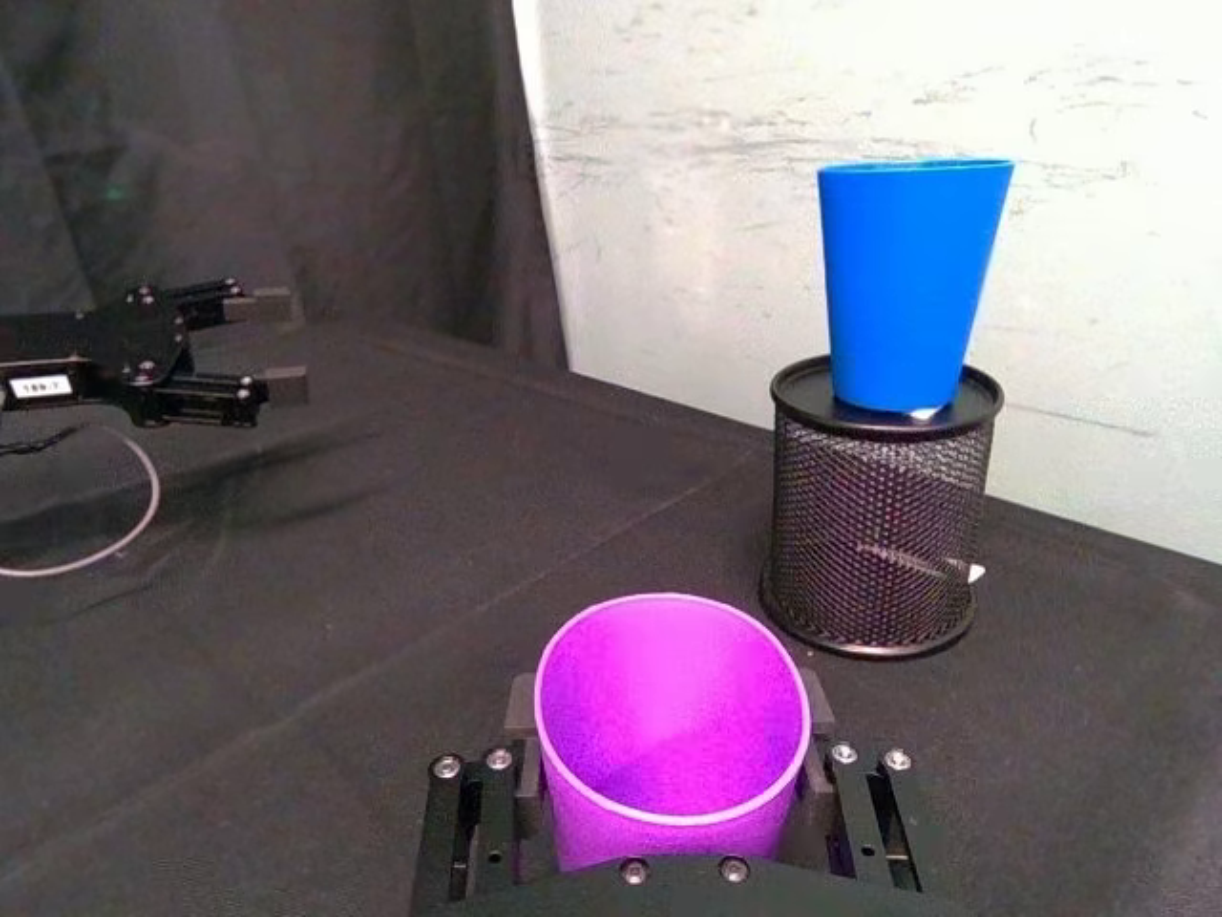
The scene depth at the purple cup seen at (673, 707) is 16.9cm.
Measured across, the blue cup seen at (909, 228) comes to 5.0cm.
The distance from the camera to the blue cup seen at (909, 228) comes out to 23.5cm.
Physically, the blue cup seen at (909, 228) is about 8.4cm in length.
